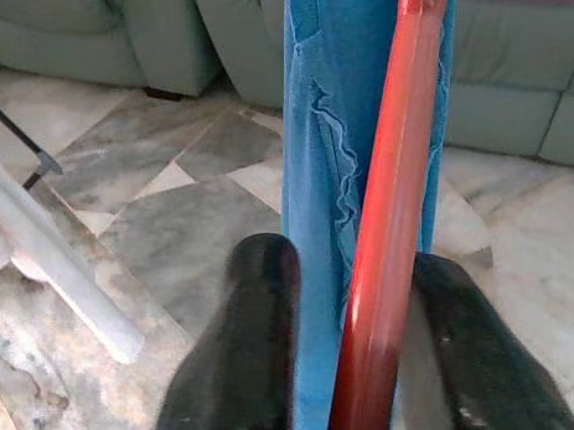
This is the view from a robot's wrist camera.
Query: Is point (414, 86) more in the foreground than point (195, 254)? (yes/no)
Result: Yes.
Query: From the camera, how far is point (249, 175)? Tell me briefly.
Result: Close to 116.6 centimetres.
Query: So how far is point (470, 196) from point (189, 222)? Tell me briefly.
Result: I'd say 60.6 centimetres.
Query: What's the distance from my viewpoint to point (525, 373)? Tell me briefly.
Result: Estimated at 6.2 centimetres.
